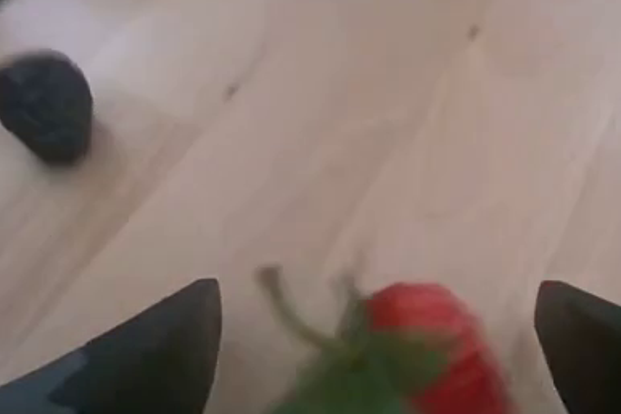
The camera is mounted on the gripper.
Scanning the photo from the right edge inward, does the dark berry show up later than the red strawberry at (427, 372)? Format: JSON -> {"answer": "yes"}
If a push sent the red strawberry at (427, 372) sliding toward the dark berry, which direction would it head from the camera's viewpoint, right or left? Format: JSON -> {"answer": "left"}
